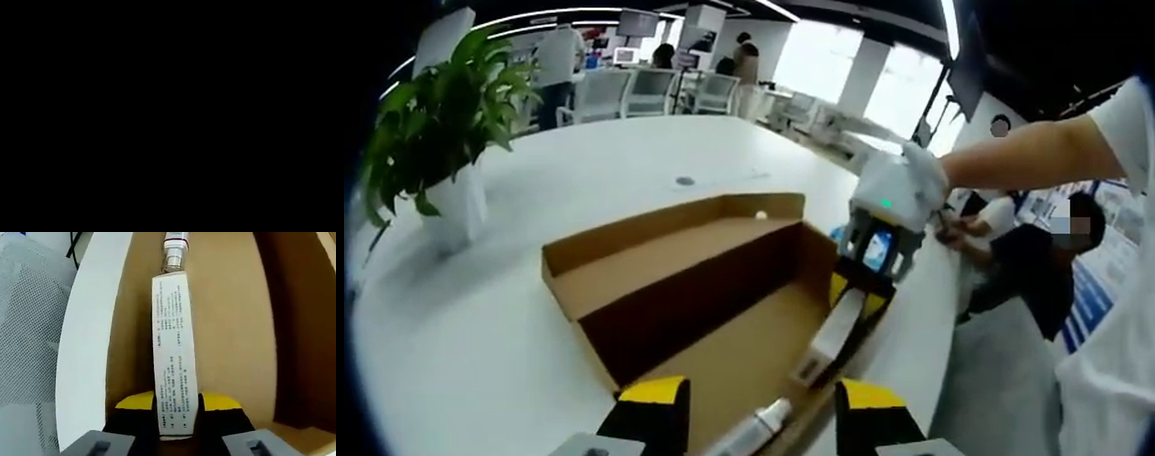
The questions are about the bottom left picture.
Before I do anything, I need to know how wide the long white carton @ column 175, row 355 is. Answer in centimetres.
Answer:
2.6 cm
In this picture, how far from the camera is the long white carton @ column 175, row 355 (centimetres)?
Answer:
10.4 cm
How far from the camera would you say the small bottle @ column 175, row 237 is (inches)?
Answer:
7.1 in
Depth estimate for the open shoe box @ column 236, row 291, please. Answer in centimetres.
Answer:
17.7 cm
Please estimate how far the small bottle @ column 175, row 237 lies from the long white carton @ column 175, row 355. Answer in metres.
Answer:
0.144 m
